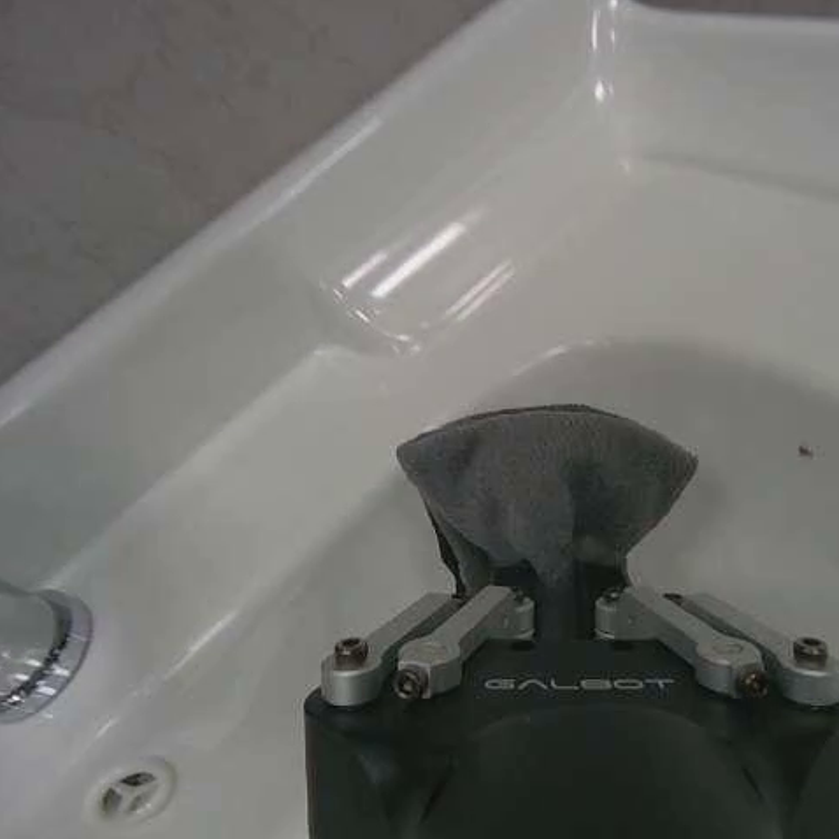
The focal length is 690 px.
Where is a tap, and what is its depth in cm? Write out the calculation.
Pixel: (28, 636)
Endpoints: (29, 592), (29, 715)
Apparent size = 715 − 592 = 123 px
Actual size ≈ 4.8 cm
Distance from the camera = focal length × actual size / apparent size = 690 × 4.8 / 123 = 26.9 cm
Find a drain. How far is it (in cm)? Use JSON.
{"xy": [137, 790], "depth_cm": 26.0}
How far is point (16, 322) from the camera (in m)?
0.283
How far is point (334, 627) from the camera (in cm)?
28.7
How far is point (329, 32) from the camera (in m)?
0.311
